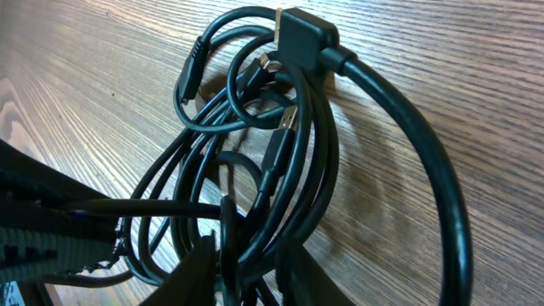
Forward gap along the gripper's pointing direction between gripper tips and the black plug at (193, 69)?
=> 0.120 meters more.
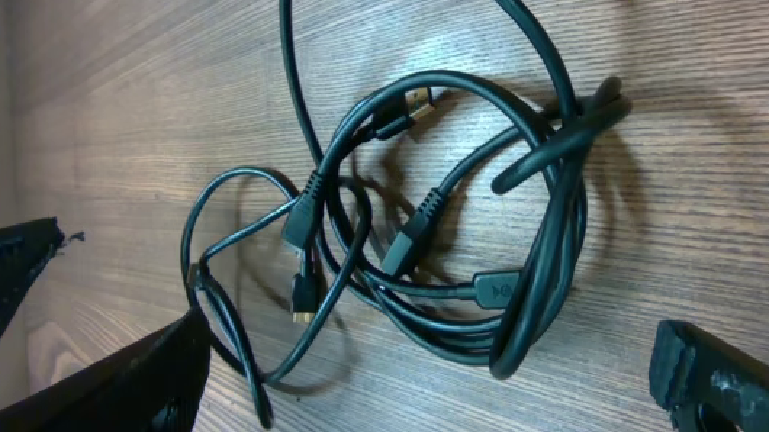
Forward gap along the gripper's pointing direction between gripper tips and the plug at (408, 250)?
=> 0.106 meters more.
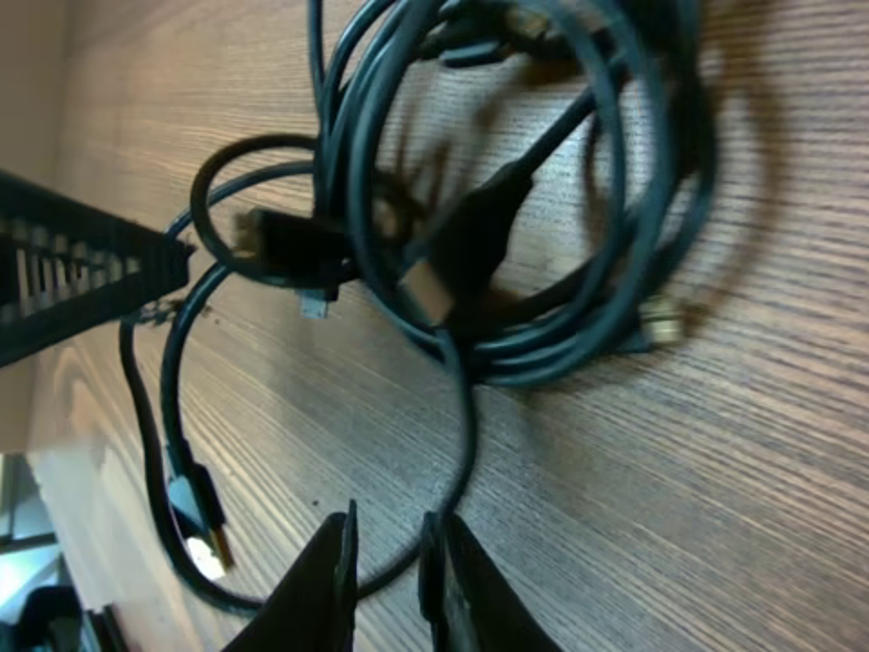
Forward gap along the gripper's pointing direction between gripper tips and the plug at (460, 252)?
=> 0.084 meters more.
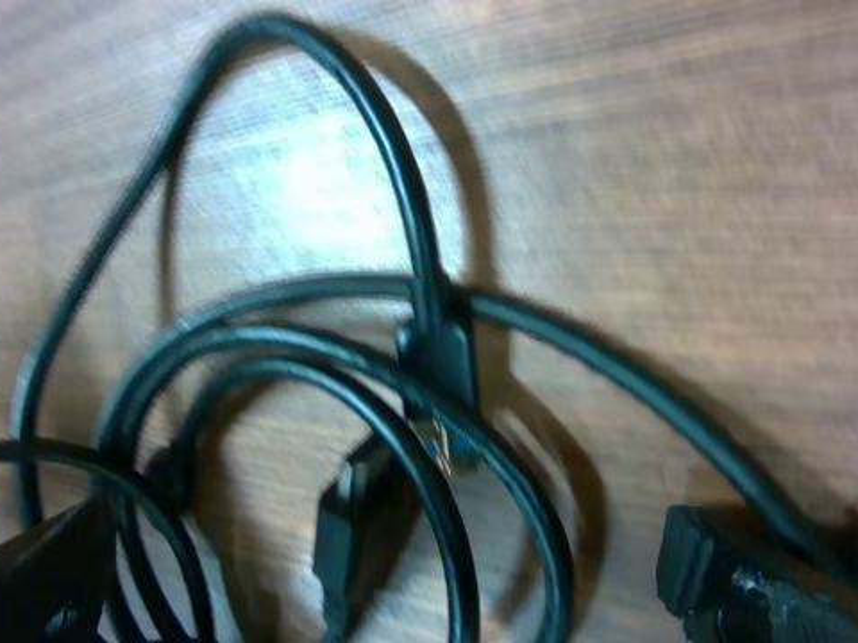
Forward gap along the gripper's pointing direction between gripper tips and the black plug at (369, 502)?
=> 0.020 meters more.
